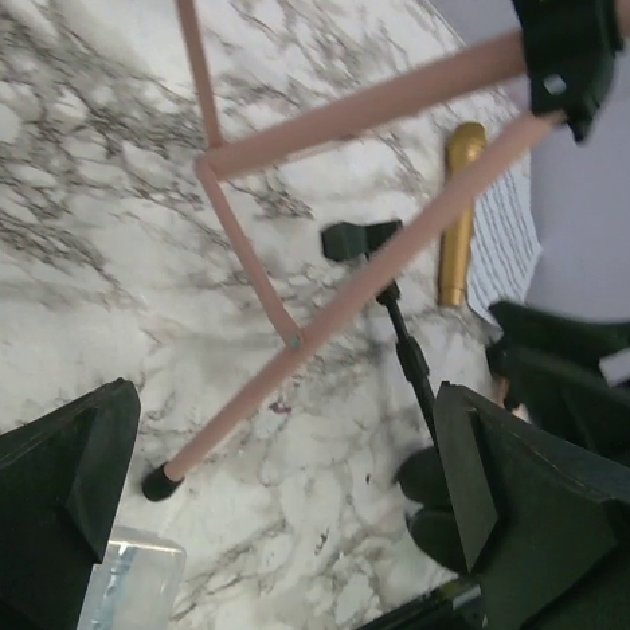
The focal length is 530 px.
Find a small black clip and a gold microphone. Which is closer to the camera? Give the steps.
Small black clip: pixel (571, 36), depth ≈ 18.7 cm
Gold microphone: pixel (468, 141), depth ≈ 64.0 cm
Comparison: 18.7 < 64.0
Closer to the camera: small black clip
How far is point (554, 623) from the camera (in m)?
0.081
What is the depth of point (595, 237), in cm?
86.1
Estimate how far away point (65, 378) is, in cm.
30.3
